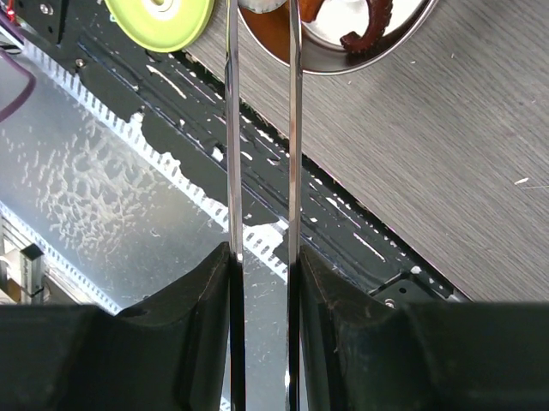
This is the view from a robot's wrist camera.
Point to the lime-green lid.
(163,17)
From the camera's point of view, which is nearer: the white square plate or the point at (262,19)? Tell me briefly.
I can't find the white square plate in this picture.
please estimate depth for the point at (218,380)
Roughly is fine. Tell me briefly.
The distance from the camera to the point at (218,380) is 0.09 meters.
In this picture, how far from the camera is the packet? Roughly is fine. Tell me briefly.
No packet in view, so I can't say.
